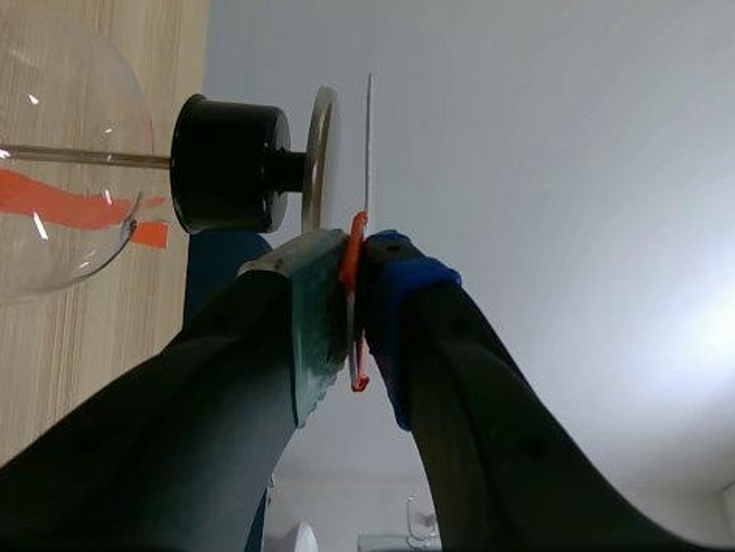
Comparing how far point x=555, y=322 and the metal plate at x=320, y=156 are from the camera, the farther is point x=555, y=322.
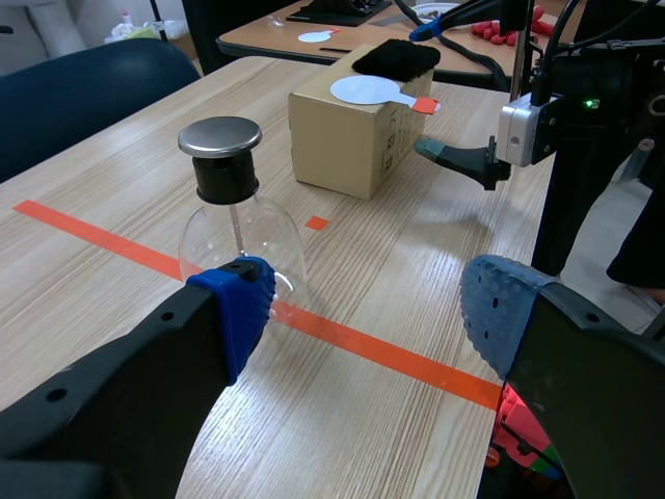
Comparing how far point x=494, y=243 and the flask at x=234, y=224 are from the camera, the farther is point x=494, y=243.
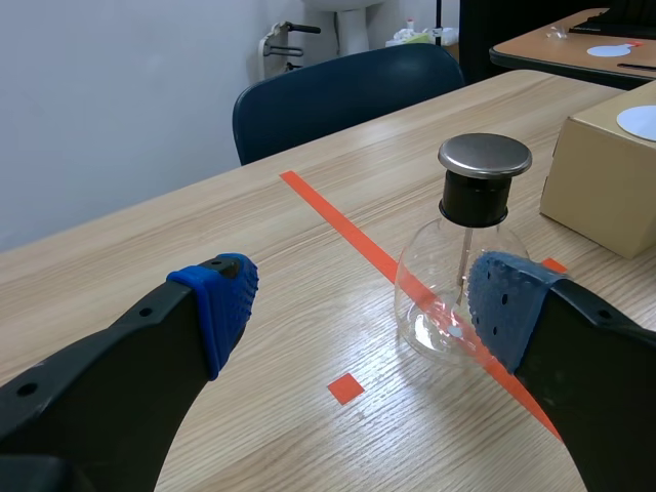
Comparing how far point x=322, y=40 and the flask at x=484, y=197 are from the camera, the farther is point x=322, y=40.
